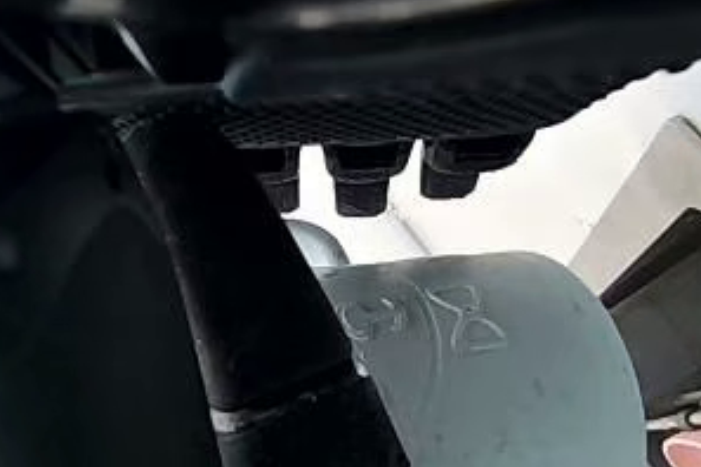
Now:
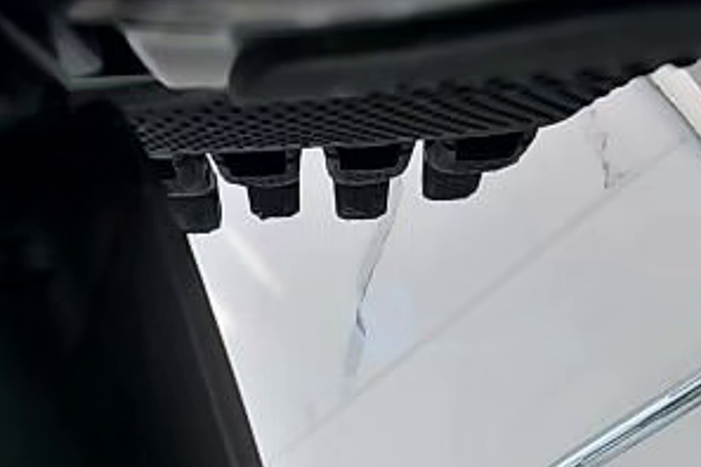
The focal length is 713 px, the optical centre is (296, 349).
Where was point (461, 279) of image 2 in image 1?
out of view
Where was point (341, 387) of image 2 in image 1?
out of view
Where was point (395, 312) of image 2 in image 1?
out of view
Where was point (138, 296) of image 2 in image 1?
on the gripper
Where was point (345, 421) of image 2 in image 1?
out of view
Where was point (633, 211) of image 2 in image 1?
out of view
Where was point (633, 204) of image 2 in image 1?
out of view
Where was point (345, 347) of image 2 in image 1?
out of view
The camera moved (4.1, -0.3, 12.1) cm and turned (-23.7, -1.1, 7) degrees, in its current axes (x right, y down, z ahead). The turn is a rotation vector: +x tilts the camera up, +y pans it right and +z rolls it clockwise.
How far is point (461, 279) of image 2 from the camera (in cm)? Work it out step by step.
Match in image 1: out of view, so can't triangulate
Depth ~ 51.7 cm
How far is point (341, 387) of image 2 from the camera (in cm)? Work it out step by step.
Match in image 1: out of view, so can't triangulate
Depth ~ 54.7 cm
